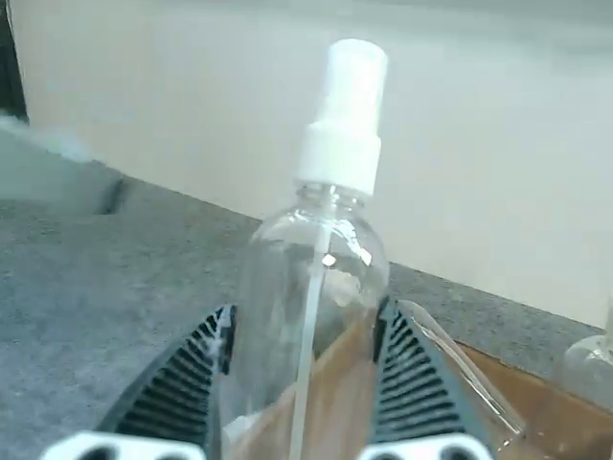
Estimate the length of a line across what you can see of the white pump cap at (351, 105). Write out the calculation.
Real size ~ 5.0 cm
Opposite edges: (334, 184), (365, 41)
Size in pixels = sqrt((365 - 334)**2 + (184 - 41)**2) = 146 px
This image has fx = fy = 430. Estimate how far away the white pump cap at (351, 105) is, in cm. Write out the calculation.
Depth = focal length * real size / size in pixels = 430 * 5.0 / 146 = 14.7 cm
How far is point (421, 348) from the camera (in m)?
0.11
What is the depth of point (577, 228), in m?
0.34
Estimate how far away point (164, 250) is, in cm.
39.8
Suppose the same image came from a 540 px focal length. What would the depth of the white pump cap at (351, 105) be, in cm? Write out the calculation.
Depth = focal length * real size / size in pixels = 540 * 5.0 / 146 = 18.5 cm
